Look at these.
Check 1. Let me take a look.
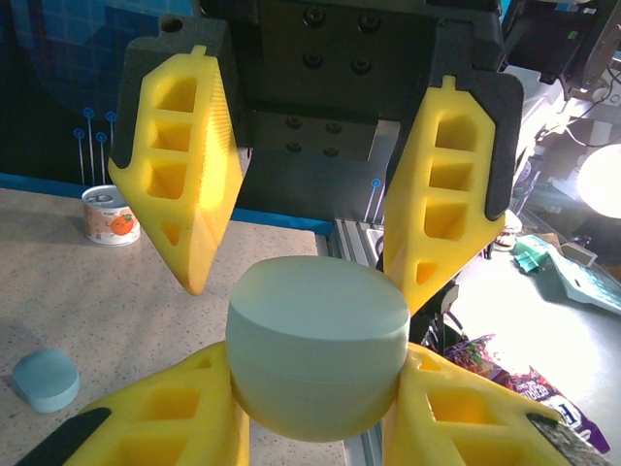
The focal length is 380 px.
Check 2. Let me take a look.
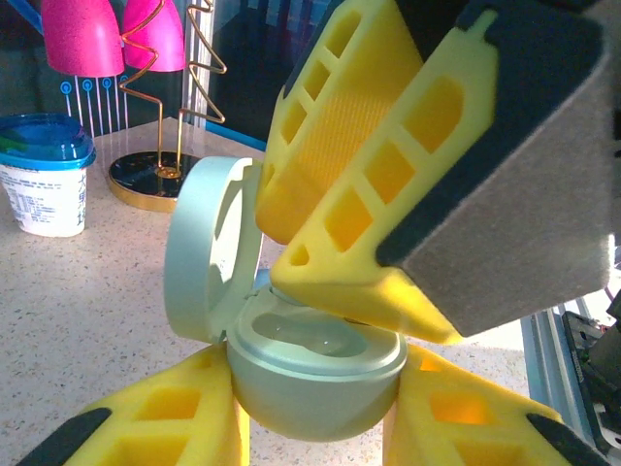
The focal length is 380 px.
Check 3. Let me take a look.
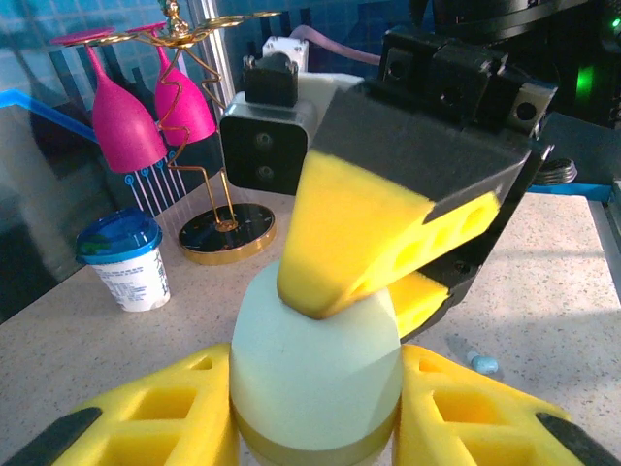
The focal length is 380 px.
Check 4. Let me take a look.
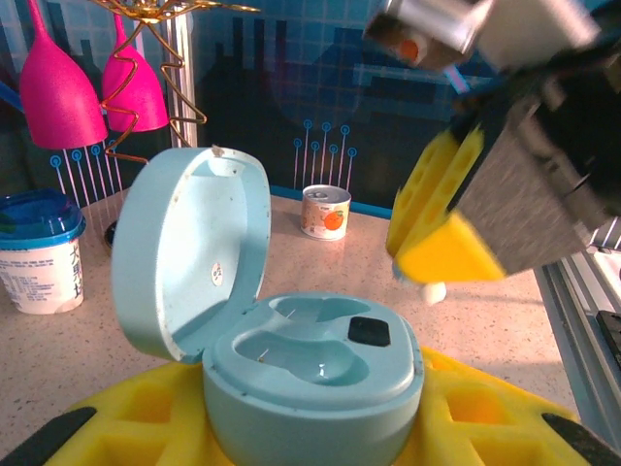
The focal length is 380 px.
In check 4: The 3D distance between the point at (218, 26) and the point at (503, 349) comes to 695 mm.
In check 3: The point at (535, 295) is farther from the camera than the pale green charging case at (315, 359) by 340 mm.
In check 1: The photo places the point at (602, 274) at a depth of 771 mm.
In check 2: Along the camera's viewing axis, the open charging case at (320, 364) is 67 mm out.
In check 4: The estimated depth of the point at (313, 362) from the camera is 69 mm.
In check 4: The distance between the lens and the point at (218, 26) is 694 mm.
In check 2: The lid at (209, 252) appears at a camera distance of 65 mm.
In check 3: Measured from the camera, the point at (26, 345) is 454 mm away.
